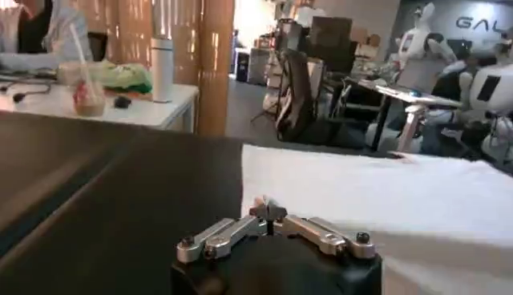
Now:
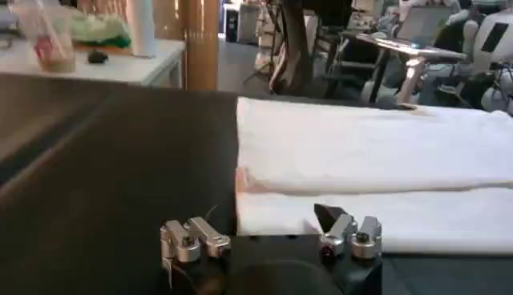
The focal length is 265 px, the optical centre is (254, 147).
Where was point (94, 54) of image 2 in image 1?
[120, 99]
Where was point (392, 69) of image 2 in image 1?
[394, 113]
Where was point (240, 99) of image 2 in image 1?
[244, 145]
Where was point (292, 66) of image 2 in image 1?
[296, 110]
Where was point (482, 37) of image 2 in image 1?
[477, 87]
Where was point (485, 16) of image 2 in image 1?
[478, 69]
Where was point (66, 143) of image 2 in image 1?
[96, 181]
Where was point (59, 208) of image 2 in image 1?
[92, 235]
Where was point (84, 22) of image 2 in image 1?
[113, 71]
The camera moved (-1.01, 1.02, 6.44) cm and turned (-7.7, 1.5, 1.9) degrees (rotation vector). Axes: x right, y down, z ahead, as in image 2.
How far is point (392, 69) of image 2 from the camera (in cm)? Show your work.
Match in image 1: (394, 113)
Lens distortion: small
With the camera's turn undone = (394, 113) rotated by (7.7, -1.5, -1.9) degrees = (387, 72)
Disparity in x = 387 - 392 = -5 px, too small to triangulate
Depth by eye ~ 256.9 cm
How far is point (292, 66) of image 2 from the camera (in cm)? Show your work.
Match in image 1: (296, 110)
Lens distortion: small
With the camera's turn undone = (296, 110) rotated by (7.7, -1.5, -1.9) degrees = (288, 72)
Disparity in y = 72 - 66 = 6 px, too small to triangulate
Depth by eye ~ 163.4 cm
